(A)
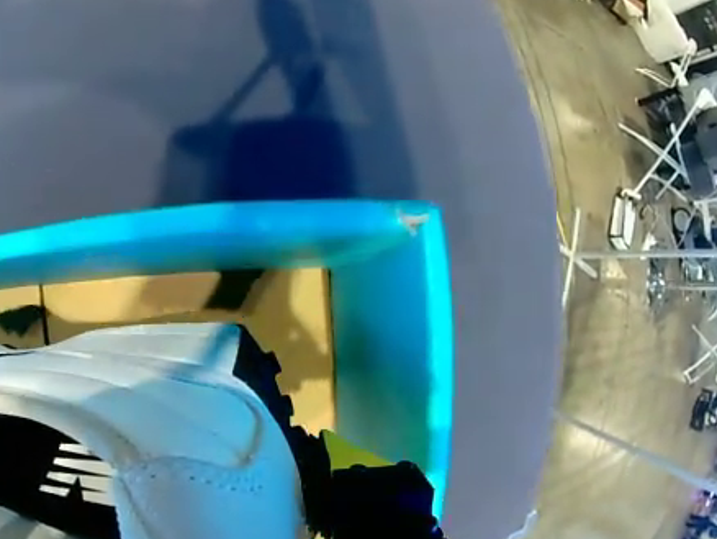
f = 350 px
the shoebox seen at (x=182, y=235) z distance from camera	3.4 inches
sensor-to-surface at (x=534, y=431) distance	11.6 inches
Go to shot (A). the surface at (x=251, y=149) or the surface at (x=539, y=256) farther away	the surface at (x=539, y=256)
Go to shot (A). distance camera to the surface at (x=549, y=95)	55.4 inches
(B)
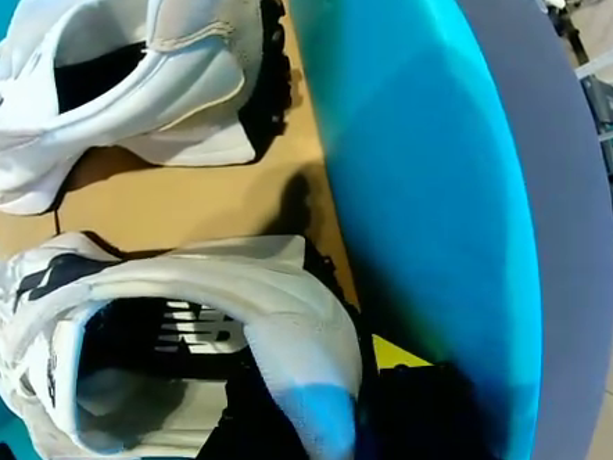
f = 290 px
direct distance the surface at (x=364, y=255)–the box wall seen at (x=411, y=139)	3.3 inches
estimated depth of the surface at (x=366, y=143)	3.8 inches
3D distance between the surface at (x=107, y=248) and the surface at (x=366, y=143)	7.0 inches
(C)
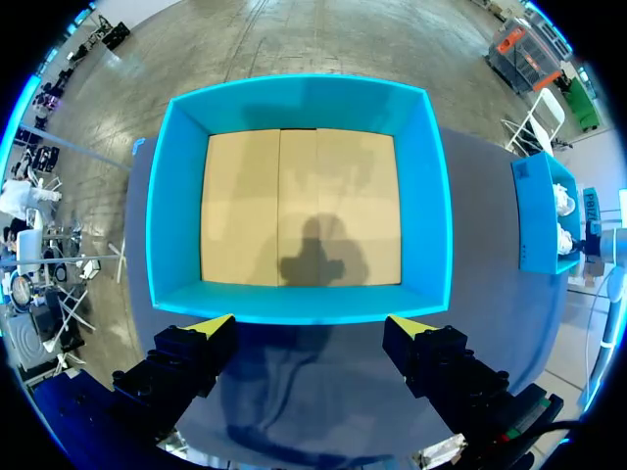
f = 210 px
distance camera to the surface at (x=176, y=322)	13.3 inches
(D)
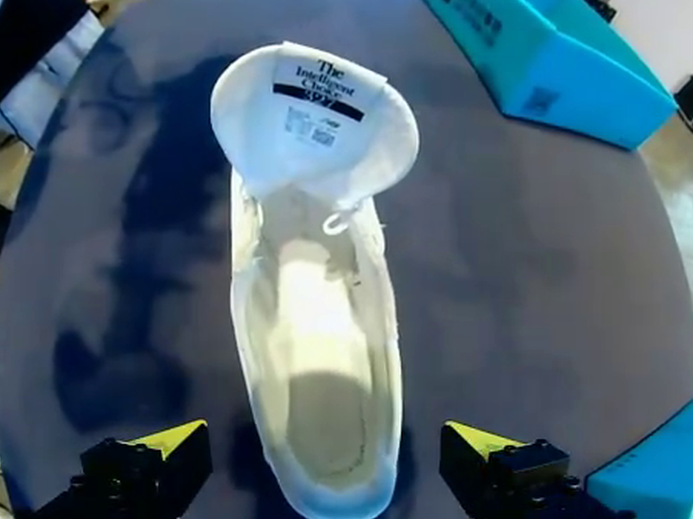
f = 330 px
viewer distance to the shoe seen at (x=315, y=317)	8.8 inches
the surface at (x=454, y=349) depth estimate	9.2 inches
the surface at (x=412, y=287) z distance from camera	9.8 inches
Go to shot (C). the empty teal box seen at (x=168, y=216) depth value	9.5 inches
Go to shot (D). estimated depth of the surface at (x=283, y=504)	7.2 inches
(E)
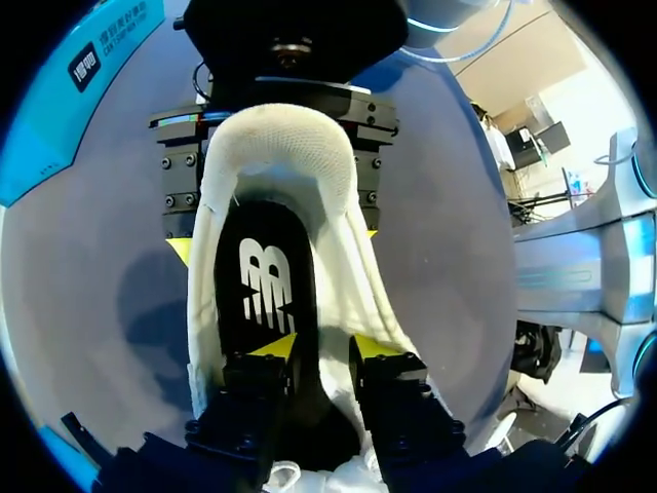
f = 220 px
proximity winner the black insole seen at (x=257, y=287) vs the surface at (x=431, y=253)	the black insole seen at (x=257, y=287)
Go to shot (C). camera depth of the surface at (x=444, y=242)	8.3 inches
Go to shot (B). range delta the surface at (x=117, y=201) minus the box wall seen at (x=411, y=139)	4.0 inches
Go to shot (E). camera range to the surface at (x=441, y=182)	8.9 inches
